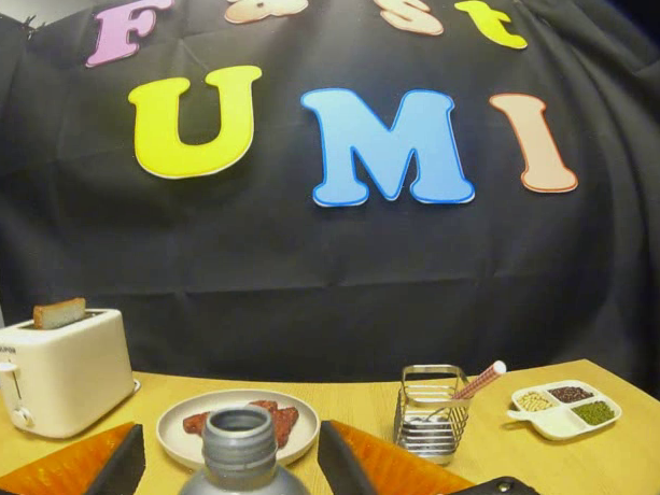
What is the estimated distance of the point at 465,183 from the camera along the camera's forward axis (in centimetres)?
68.9

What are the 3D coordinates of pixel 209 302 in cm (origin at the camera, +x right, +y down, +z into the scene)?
(-23.6, 12.5, 66.0)

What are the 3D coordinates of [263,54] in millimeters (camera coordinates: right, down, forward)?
(-110, -514, 692)

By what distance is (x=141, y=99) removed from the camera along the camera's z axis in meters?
0.677

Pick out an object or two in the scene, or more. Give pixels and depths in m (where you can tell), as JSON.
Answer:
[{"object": "plate", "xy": [172, 426], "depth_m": 0.316}, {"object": "worktop", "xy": [607, 476]}, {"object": "toaster", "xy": [64, 372], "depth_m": 0.290}, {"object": "wire holder", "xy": [432, 416]}]

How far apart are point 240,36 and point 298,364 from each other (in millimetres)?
866

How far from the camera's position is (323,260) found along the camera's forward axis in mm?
671

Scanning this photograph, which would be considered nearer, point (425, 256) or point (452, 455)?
point (452, 455)

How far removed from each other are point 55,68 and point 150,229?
28.03 inches

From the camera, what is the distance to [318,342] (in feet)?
2.176

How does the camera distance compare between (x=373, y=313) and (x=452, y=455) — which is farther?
(x=373, y=313)

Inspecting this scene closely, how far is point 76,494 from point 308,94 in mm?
776

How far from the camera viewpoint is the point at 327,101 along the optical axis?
27.01 inches

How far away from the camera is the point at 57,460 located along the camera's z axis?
0.070m

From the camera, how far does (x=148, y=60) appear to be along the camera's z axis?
686mm

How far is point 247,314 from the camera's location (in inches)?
26.02

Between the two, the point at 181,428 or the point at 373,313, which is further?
the point at 373,313

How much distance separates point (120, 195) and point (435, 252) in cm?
67.2
